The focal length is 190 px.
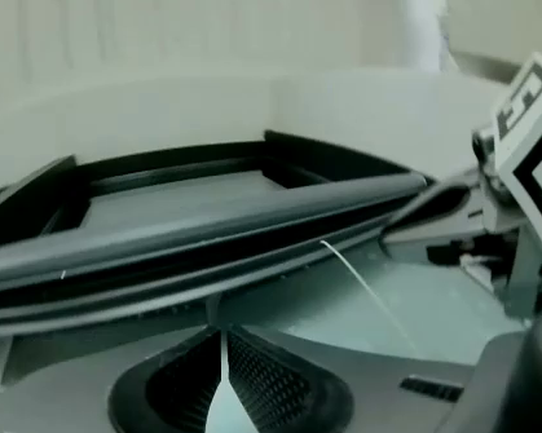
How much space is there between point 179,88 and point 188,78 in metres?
0.057

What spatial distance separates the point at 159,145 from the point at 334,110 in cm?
67.3

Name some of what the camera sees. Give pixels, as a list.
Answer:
- pale ribbed ceiling (131, 10)

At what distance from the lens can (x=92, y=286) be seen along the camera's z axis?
109 millimetres

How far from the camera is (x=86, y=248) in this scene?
0.341 feet

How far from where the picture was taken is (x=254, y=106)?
34.07 inches

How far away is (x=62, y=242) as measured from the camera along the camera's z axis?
10.0 centimetres

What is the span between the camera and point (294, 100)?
79.1 cm

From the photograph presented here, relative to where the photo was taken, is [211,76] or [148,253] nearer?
[148,253]

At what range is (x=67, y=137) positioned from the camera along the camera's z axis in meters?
0.464

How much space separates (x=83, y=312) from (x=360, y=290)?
32.2 cm

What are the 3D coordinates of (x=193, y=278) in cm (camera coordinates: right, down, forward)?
(-6.5, 5.3, 15.1)

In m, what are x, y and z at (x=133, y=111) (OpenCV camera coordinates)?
(-0.496, -0.421, 0.586)

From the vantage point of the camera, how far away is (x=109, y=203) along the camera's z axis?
1.750 feet

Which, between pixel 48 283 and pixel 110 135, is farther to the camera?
pixel 110 135

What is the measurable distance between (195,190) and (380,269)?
0.607m

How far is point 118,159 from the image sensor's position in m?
0.595
